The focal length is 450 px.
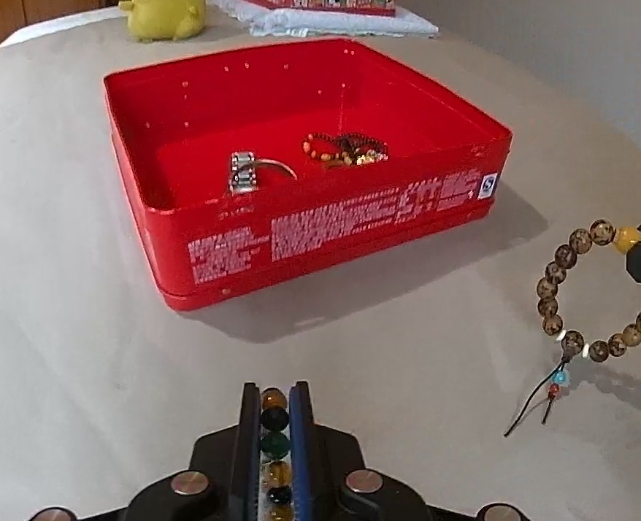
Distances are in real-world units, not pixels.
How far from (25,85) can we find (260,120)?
1.267 feet

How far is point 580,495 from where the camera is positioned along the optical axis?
16.7 cm

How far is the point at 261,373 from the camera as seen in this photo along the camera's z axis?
211 mm

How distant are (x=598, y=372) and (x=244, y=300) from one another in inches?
8.37

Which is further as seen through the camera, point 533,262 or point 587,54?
point 587,54

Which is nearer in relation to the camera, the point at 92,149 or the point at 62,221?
the point at 62,221

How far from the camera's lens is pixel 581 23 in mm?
984

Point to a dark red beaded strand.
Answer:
(347, 147)

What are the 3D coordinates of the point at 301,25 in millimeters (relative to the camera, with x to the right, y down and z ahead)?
(-22, -382, 655)

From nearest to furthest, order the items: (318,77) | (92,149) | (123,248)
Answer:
(123,248), (92,149), (318,77)

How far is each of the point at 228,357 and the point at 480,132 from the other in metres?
0.242

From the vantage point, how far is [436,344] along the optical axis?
231 mm

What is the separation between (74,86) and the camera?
1.568 ft

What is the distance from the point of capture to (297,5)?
0.675 m

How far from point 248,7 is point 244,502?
849 millimetres

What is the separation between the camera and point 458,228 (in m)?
0.306

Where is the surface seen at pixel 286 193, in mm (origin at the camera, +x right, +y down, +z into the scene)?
(-16, -33, 215)

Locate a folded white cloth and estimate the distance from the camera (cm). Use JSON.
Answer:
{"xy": [347, 23], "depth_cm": 68.0}

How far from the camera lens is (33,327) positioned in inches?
8.44
